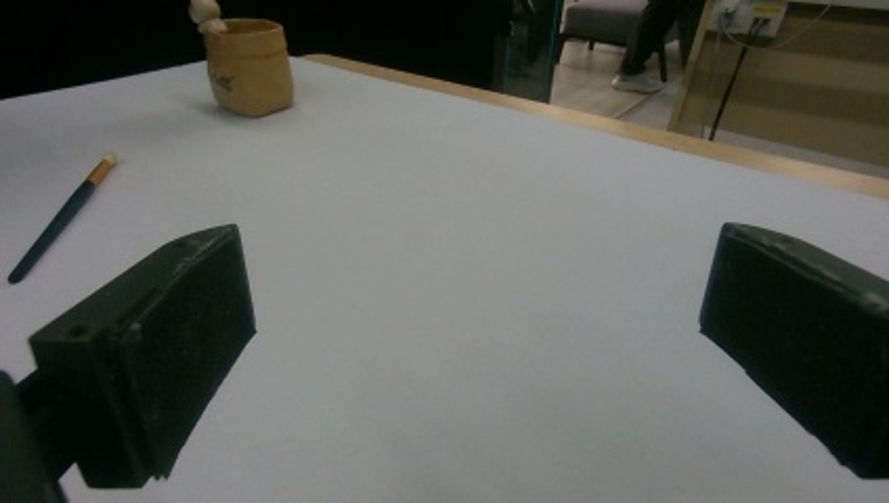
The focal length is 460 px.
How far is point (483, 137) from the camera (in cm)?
41.6
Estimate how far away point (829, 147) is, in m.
1.26
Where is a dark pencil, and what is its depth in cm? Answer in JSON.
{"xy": [82, 193], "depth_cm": 31.2}
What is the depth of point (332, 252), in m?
0.27
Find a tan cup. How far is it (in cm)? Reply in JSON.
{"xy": [248, 61], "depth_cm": 42.0}
